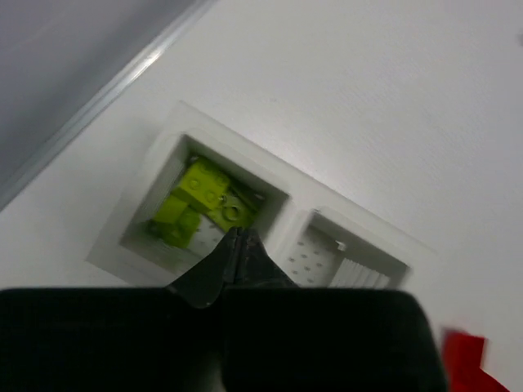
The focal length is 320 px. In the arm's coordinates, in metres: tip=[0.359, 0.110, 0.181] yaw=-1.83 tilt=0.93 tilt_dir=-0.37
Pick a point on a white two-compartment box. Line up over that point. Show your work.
White two-compartment box: pixel (294, 214)
Going straight down, the gripper lands at: (225, 222)
Offset right in the image ≈ 0.034 m
Offset up in the image ≈ 0.010 m
Image right, in the arm's axes = (cos(yaw), sin(yaw)) = (cos(-1.83), sin(-1.83)) = (-0.256, -0.967)
Image up, in the arm's axes = (-sin(yaw), cos(yaw)) = (0.967, -0.256)
Move = offset right * image right + offset up * image up = 0.034 * (-0.256, -0.967) + 0.010 * (0.967, -0.256) = (0.001, -0.035) m
Target = tip + move = (0.359, 0.110) + (0.001, -0.035) = (0.360, 0.075) m
Distance to move = sqrt(0.001^2 + (-0.035)^2) = 0.035 m
Lined up before moving (within 0.02 m)? 0.035 >= 0.02, so no
